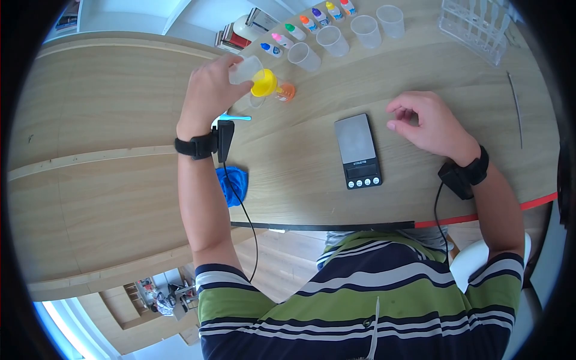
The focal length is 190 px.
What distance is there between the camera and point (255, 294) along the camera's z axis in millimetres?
283

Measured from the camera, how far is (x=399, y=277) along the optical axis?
21.4 centimetres

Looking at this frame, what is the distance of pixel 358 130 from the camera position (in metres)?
0.320

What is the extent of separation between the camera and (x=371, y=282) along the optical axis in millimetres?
230

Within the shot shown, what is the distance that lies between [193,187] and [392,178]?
34.5 centimetres

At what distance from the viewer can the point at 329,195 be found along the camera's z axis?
1.275 feet

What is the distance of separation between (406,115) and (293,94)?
0.261 m

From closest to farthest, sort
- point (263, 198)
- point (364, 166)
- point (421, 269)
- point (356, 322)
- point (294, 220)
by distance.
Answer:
1. point (356, 322)
2. point (421, 269)
3. point (364, 166)
4. point (294, 220)
5. point (263, 198)

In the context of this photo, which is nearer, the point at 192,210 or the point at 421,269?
the point at 421,269

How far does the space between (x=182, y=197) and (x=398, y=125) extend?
36.7cm

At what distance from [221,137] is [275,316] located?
292 millimetres

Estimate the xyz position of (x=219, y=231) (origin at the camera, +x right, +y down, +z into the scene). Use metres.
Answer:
(-0.125, 0.088, 0.306)

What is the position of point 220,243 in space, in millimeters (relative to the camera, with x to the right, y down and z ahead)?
(-127, 112, 308)

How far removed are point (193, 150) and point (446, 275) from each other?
0.456 meters

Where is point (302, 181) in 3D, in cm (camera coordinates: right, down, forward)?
(3.0, -0.3, 42.8)

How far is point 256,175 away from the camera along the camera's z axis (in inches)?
20.09

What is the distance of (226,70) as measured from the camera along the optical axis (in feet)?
0.798

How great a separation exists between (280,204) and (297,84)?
305mm

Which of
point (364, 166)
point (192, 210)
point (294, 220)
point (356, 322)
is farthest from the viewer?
point (294, 220)

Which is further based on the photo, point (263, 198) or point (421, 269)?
point (263, 198)

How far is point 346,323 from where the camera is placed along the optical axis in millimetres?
176

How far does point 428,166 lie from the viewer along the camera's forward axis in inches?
10.07

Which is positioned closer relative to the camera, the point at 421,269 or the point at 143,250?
the point at 421,269
